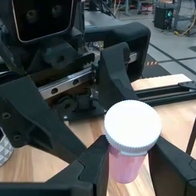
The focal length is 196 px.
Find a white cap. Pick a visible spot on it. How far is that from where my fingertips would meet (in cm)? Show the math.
Where the fingertips would meet: pixel (127, 142), depth ≈ 10.9 cm
White cap: pixel (131, 140), depth ≈ 8.7 cm
Forward = object depth − fingertip depth = 8.7 − 10.9 = -2.2 cm
Right of the fingertips ≈ 0.0 cm
Down from the fingertips ≈ -0.5 cm
Straight-line distance = √(forward² + right² + down²) = √((-2.2)² + 0.0² + (-0.5)²) = 2.3 cm
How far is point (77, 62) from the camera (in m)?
0.167
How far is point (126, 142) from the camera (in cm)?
8.6
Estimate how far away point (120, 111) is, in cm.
9.5
